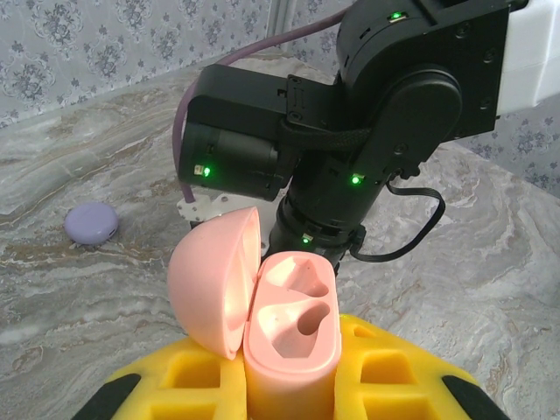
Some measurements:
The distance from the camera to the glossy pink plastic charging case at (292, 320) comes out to 3.1 inches.
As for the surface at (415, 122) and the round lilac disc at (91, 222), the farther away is the round lilac disc at (91, 222).
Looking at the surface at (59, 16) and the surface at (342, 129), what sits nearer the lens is the surface at (342, 129).
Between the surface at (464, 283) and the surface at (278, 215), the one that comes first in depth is the surface at (278, 215).
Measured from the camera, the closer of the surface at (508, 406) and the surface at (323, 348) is the surface at (323, 348).
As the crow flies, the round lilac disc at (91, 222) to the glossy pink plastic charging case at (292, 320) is 13.2 inches.
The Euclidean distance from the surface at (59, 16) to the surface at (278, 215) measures 17.0 inches.
